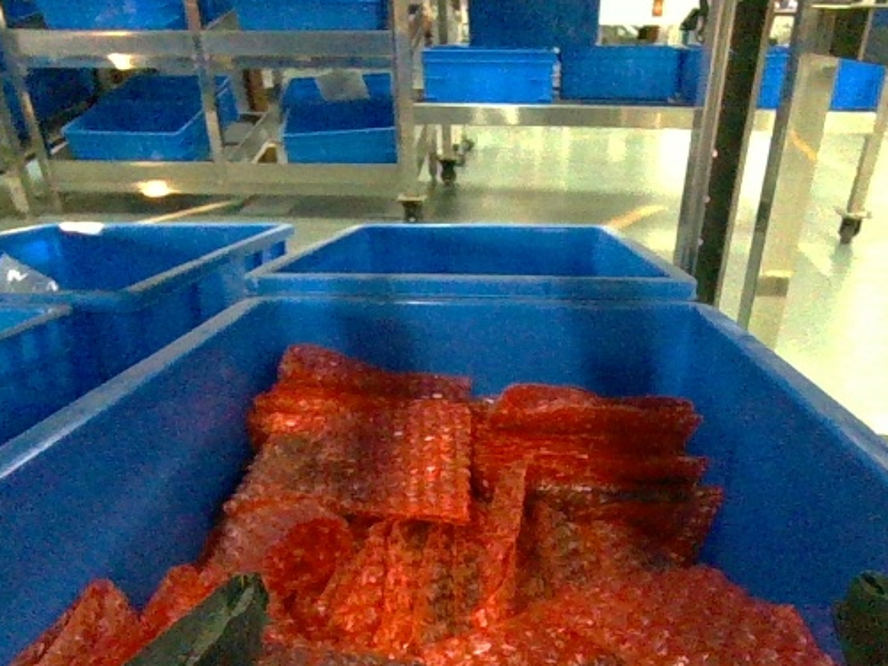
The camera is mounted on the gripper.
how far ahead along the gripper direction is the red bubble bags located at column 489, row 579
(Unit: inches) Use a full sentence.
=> To be level with the red bubble bags located at column 489, row 579, the gripper must still advance 7.2 in.
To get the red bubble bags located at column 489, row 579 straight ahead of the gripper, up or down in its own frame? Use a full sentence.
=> In gripper coordinates, pointing straight at the red bubble bags located at column 489, row 579 requires the gripper to move down.
